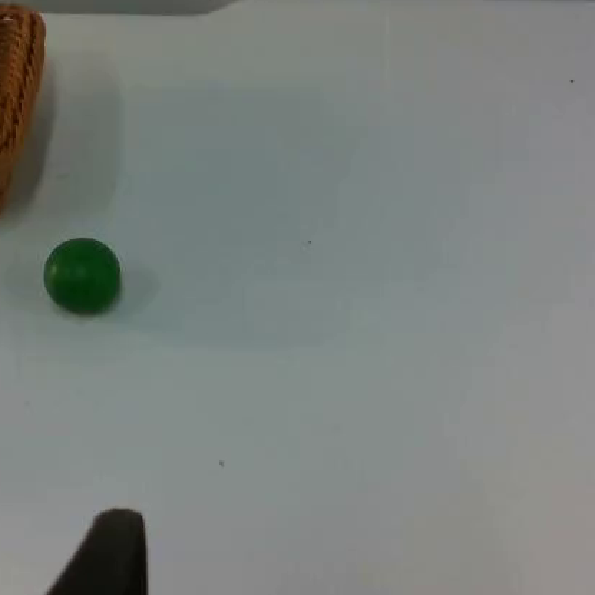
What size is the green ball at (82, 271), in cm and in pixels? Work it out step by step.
True size ≈ 4.3 cm
Edge pixels: (82, 238), (82, 313)
Size in the image = 313 - 238 = 75 px
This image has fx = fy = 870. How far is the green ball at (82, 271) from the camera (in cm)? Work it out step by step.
Distance from the camera = focal length × true size / size in the image = 870 × 4.3 / 75 = 49.9 cm
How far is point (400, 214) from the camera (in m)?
0.564
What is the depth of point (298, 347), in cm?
49.9
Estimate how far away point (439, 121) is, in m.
0.620
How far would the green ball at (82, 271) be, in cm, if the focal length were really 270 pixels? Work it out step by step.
Distance from the camera = focal length × true size / size in the image = 270 × 4.3 / 75 = 15.5 cm
